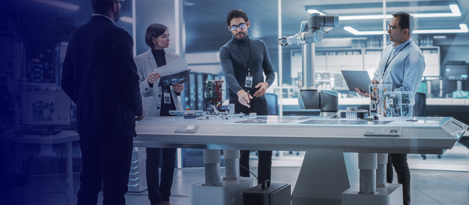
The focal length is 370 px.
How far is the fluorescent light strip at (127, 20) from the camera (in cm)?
445.3
